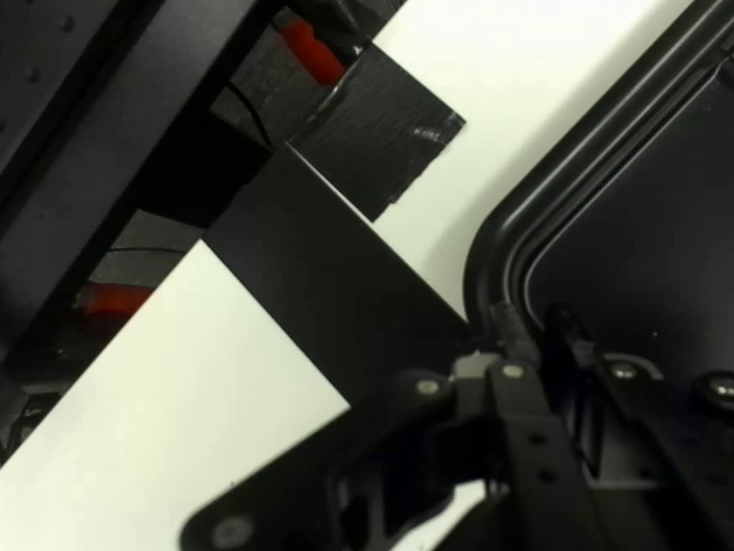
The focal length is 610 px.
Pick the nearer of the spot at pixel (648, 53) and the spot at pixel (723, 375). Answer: the spot at pixel (723, 375)
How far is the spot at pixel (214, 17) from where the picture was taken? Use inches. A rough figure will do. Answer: 10 inches
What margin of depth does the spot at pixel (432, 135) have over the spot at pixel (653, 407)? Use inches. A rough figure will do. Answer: 4 inches
